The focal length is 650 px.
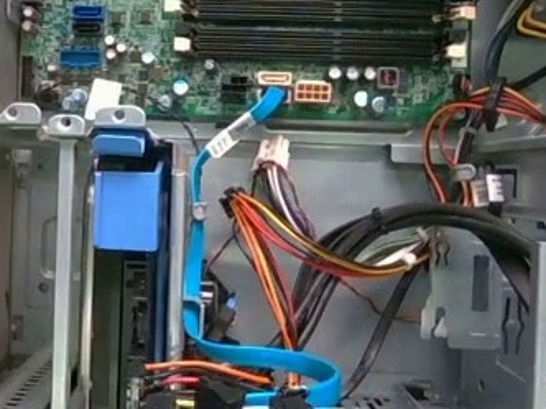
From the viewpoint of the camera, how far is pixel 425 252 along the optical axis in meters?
0.330

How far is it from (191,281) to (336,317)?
0.116 metres

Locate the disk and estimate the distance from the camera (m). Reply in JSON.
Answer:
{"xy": [127, 312], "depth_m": 0.221}

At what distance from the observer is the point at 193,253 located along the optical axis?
0.970 feet

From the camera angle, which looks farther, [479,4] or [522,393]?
[479,4]

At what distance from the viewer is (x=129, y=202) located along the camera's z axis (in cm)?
21.5

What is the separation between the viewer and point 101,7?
1.118ft

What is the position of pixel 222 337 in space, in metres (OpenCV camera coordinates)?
(-0.029, 0.074, 0.364)

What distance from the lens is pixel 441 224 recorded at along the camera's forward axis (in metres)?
0.306

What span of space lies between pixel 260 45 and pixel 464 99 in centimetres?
10.8

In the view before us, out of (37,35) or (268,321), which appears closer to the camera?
(37,35)

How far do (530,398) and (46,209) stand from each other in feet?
0.852

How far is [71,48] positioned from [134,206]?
0.556 feet

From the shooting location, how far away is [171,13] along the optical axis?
350mm

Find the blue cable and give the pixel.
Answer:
(319, 373)

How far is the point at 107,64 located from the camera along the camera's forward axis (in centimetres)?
34.8

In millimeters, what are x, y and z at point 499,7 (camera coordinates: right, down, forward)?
(124, -110, 377)

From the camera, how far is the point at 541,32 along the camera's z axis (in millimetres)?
328

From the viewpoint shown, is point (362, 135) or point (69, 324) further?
point (362, 135)
